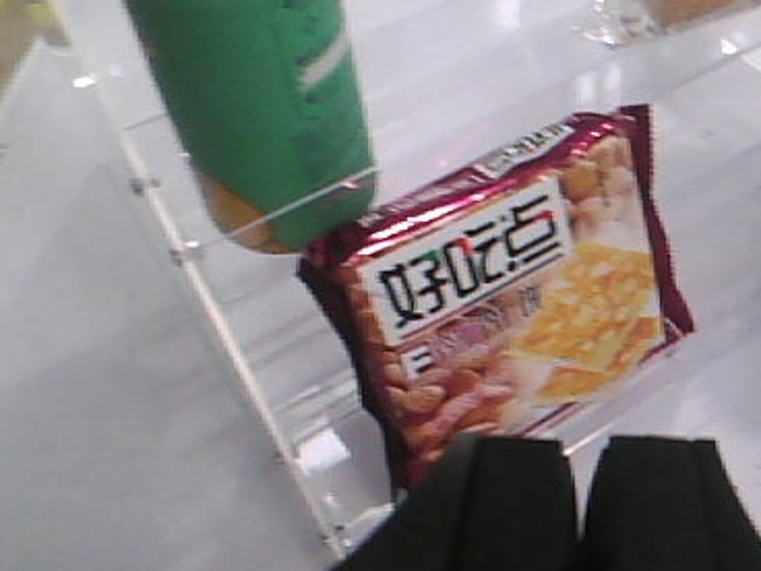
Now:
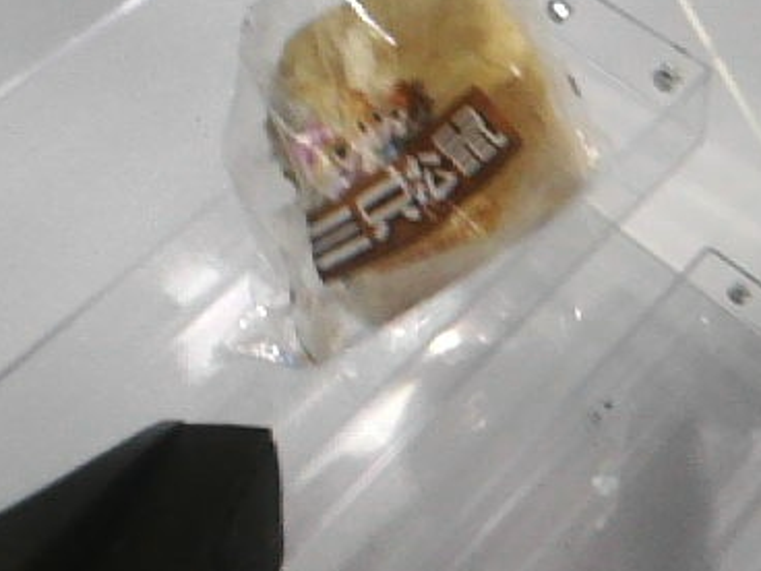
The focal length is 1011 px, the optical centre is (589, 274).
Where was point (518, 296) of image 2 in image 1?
[720, 115]
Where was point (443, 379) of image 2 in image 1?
hidden
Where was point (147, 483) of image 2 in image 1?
on the gripper
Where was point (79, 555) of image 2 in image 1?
on the gripper
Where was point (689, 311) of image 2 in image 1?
out of view
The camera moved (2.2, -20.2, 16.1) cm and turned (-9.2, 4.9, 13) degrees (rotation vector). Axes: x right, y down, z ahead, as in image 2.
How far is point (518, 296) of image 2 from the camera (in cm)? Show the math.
Match in image 1: (720, 115)
Lens distortion: small
Corrected for the turn = (720, 115) rotated by (9.2, -4.9, -13) degrees = (578, -71)
Shift in y = -71 - 296 = -367 px
Pixels from centre = -71 - 274 = -345 px
Depth = (focal length × move down - pixels from centre × move ahead) / shift = (1011 × (-20.2) - (-345) × 16.1) / (-367) = (-20422.2 - (-5554.5)) / (-367) = -14867.7 / (-367) = 40.5 cm
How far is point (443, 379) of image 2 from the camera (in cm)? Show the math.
Match in image 1: hidden, so can't triangulate
Depth ≈ 38.9 cm
